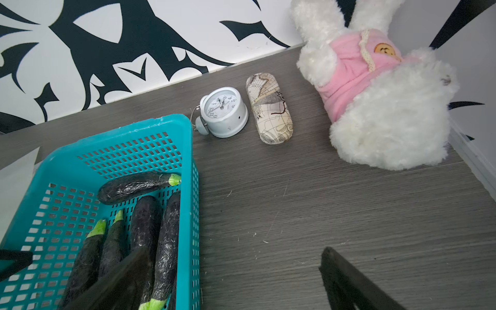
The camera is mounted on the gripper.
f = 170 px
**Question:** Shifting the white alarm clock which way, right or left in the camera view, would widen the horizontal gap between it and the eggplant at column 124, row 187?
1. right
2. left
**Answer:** 1. right

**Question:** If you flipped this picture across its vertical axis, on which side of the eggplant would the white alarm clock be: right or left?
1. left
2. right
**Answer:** 1. left

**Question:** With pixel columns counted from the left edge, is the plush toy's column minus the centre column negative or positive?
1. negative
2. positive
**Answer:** 2. positive

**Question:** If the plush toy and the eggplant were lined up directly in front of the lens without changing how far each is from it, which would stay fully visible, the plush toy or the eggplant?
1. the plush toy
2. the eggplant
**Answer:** 1. the plush toy

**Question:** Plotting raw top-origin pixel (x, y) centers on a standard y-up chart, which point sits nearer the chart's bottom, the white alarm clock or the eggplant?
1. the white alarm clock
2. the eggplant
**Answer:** 1. the white alarm clock

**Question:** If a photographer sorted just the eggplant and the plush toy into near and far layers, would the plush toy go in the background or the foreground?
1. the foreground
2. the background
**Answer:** 1. the foreground

